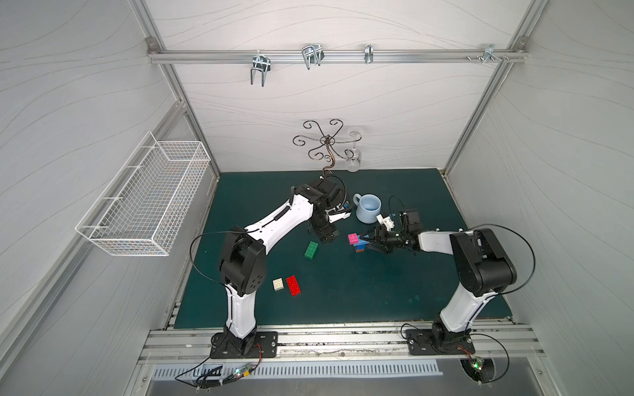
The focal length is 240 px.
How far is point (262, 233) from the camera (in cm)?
51.8
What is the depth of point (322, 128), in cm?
94.0
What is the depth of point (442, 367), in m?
0.720
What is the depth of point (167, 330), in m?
0.799
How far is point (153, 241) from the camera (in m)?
0.553
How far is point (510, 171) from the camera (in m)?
0.866
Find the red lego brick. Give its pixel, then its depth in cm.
(294, 288), 84.9 cm
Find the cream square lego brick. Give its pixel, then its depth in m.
(278, 284), 0.858 m
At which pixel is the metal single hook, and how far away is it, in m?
(369, 56), 0.795 m
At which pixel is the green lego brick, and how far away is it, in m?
(310, 252), 0.942 m
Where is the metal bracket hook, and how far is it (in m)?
(489, 53), 0.785 m
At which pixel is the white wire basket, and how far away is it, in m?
(143, 211), 0.694 m
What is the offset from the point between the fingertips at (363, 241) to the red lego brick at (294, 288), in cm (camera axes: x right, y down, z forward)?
-25.3, 15.0, -8.2
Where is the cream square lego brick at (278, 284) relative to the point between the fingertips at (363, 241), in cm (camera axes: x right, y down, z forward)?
-31.2, 14.0, -7.2
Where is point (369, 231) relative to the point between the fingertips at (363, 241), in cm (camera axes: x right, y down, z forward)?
1.8, -4.6, -4.5
